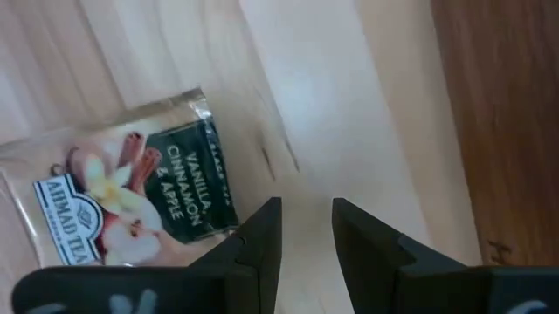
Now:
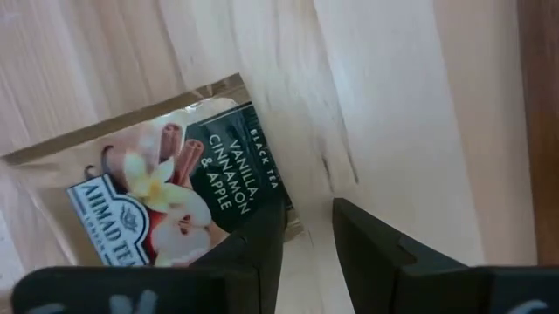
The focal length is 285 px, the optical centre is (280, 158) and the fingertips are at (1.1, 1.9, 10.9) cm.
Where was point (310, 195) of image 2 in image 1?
[250, 184]
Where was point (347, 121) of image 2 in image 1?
[286, 119]
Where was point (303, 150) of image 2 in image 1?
[241, 141]
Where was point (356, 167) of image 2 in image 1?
[296, 157]
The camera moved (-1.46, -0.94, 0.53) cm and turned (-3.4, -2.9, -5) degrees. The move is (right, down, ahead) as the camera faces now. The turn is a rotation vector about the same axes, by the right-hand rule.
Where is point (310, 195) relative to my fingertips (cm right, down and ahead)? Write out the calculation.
Same point in image 1: (250, 184)
Lens distortion: small
Without the rotation = (250, 184) rotated by (3.4, 2.9, 5) degrees = (263, 165)
Disparity in x = 263 - 310 = -47 px
Pixels from centre = 263 - 280 = -17 px
Depth = (focal length × move right - pixels from centre × move ahead) / disparity = (285 × (-1.46) - (-17) × 0.53) / (-47) = (-416.1 - (-9.01)) / (-47) = -407.09 / (-47) = 8.7 cm
Right of the camera = (x - centre x) × depth / focal length = (310 - 280) × 8.7 / 285 = 0.9 cm
Down from the camera = (y - centre y) × depth / focal length = (195 - 158) × 8.7 / 285 = 1.1 cm
Offset = (right, down, depth) - fingertips = (0.9, 1.1, 8.7) - (1.1, 1.9, 10.9) = (-0.2, -0.8, -2.2) cm
Between the fingers? maybe
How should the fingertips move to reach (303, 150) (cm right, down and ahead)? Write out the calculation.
Same point in image 1: (241, 141)
Lens distortion: small
Without the rotation = (241, 141) rotated by (3.4, 2.9, 5) degrees = (258, 121)
Disparity in x = 258 - 303 = -45 px
Pixels from centre = 258 - 280 = -22 px
Depth = (focal length × move right - pixels from centre × move ahead) / disparity = (285 × (-1.46) - (-22) × 0.53) / (-45) = (-416.1 - (-11.66)) / (-45) = -404.44 / (-45) = 9.0 cm
Right of the camera = (x - centre x) × depth / focal length = (303 - 280) × 9.0 / 285 = 0.7 cm
Down from the camera = (y - centre y) × depth / focal length = (150 - 158) × 9.0 / 285 = -0.3 cm
Offset = (right, down, depth) - fingertips = (0.7, -0.3, 9.0) - (1.1, 1.9, 10.9) = (-0.4, -2.2, -1.9) cm
Between the fingers? no
